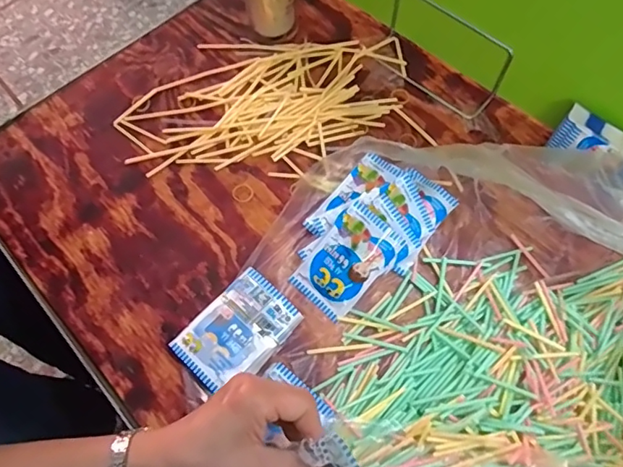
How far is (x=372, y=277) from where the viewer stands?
1.638ft

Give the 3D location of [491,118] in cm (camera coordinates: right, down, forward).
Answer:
(20.2, -12.9, 59.1)

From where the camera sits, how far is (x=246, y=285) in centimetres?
49.6

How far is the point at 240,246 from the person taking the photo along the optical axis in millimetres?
537

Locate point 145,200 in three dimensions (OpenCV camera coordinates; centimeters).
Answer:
(-17.5, -3.5, 55.7)

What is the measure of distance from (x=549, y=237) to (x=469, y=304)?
11.4 cm

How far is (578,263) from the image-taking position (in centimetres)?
51.2

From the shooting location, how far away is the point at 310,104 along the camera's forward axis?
0.586 m

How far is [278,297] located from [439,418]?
6.91 inches

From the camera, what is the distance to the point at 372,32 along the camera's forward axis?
0.639 metres

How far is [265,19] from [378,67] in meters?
0.143

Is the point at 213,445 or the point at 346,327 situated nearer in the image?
the point at 213,445

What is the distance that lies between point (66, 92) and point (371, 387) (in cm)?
47.6

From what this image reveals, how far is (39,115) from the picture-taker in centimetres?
59.8

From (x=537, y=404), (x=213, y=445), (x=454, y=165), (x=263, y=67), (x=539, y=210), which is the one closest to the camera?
(x=213, y=445)

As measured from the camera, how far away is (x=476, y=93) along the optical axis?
1.990 feet

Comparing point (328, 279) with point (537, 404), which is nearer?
point (537, 404)

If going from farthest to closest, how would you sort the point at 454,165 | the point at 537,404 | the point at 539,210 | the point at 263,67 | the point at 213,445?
the point at 263,67 → the point at 539,210 → the point at 454,165 → the point at 537,404 → the point at 213,445

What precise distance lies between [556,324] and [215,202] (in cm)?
35.5

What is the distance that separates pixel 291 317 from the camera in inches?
19.22

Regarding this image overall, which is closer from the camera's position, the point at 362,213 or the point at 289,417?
the point at 289,417

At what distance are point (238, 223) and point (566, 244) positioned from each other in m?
0.333

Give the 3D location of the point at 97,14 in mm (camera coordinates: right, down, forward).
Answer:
(-564, -578, 1385)
